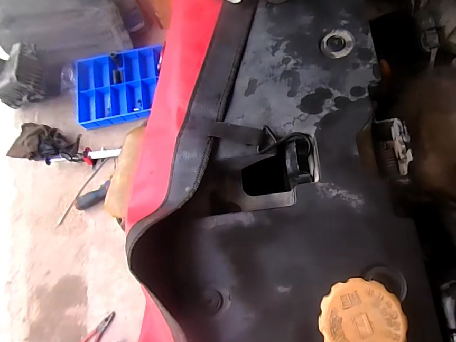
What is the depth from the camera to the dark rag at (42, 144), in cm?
140.4
